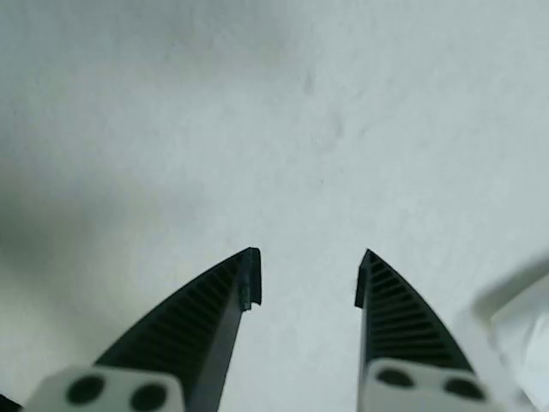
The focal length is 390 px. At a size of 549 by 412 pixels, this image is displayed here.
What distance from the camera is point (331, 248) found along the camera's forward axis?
0.213m

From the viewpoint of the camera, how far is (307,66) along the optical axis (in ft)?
0.600

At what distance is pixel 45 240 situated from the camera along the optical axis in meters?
0.210

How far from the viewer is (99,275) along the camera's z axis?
0.712ft

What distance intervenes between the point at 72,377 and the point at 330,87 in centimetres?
15.7

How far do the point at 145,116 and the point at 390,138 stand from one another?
0.121 metres

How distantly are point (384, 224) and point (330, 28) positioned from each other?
102 millimetres

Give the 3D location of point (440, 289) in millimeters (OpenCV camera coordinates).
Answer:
(96, 50, 221)

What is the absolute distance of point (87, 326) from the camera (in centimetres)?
22.7

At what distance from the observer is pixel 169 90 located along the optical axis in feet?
0.609

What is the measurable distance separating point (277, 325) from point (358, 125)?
0.122m

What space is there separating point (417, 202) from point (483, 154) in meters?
0.039

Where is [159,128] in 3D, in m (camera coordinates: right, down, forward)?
(-0.054, -0.036, 0.191)

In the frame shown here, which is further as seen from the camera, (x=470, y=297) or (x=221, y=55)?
(x=470, y=297)

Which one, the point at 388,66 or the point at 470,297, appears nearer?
the point at 388,66

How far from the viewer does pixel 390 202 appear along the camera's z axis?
20.4cm

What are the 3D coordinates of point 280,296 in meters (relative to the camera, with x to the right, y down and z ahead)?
(0.006, 0.055, 0.222)

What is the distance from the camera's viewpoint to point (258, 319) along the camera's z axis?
8.94 inches

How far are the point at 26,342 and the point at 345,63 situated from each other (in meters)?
0.238

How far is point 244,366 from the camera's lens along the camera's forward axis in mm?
238
